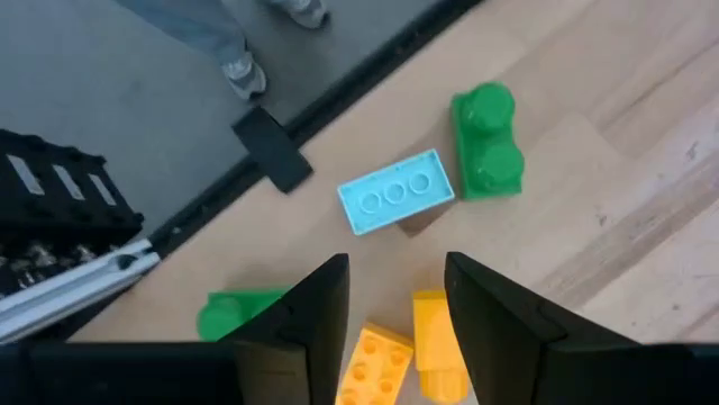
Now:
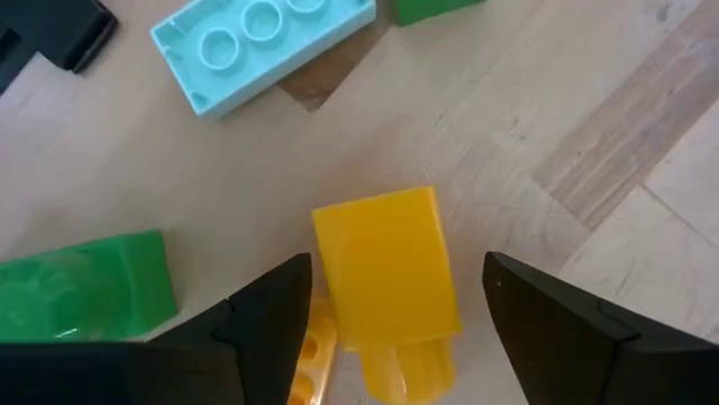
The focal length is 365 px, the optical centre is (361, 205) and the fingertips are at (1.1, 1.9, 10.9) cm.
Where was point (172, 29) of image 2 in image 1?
[348, 188]
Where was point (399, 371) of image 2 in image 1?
[440, 385]
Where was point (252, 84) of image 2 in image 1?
[385, 224]
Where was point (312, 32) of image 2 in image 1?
[421, 203]
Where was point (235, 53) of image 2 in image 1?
[379, 206]
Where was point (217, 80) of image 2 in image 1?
[367, 218]
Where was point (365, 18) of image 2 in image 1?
[449, 200]
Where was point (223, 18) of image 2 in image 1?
[375, 187]
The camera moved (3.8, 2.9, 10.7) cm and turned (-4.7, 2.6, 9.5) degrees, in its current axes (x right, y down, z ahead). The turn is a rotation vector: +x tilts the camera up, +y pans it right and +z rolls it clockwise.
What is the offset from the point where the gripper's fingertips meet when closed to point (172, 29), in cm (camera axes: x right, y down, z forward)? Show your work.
Match in image 1: (348, 188)
Lens distortion: small
Corrected for the turn = (348, 188) rotated by (4.7, -2.6, -9.5) degrees = (326, 162)
Parallax in x = 326 - 172 = 154 px
Pixels from centre = 326 - 361 = -35 px
Depth = (focal length * move right - pixels from centre * move ahead) / parallax = (365 * 3.8 - (-35) * 10.7) / 154 = (1387 - (-374.5)) / 154 = 1761.5 / 154 = 11.4 cm
Right of the camera = (x - centre x) * depth / focal length = (172 - 361) * 11.4 / 365 = -5.9 cm
Down from the camera = (y - centre y) * depth / focal length = (29 - 205) * 11.4 / 365 = -5.5 cm
Offset = (right, down, depth) - fingertips = (-5.9, -5.5, 11.4) - (1.1, 1.9, 10.9) = (-7.0, -7.4, 0.5) cm
If I closed now, would that point be between the fingertips? no
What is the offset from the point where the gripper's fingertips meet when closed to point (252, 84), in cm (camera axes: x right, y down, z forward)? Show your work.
Match in image 1: (385, 224)
Lens distortion: small
Corrected for the turn = (385, 224) rotated by (4.7, -2.6, -9.5) degrees = (369, 191)
Parallax in x = 369 - 252 = 117 px
Pixels from centre = 369 - 361 = 8 px
Depth = (focal length * move right - pixels from centre * move ahead) / parallax = (365 * 3.8 - 8 * 10.7) / 117 = (1387 - 85.6) / 117 = 1301.4 / 117 = 11.1 cm
Right of the camera = (x - centre x) * depth / focal length = (252 - 361) * 11.1 / 365 = -3.3 cm
Down from the camera = (y - centre y) * depth / focal length = (84 - 205) * 11.1 / 365 = -3.7 cm
Offset = (right, down, depth) - fingertips = (-3.3, -3.7, 11.1) - (1.1, 1.9, 10.9) = (-4.4, -5.6, 0.2) cm
If I closed now, would that point be between the fingertips? no
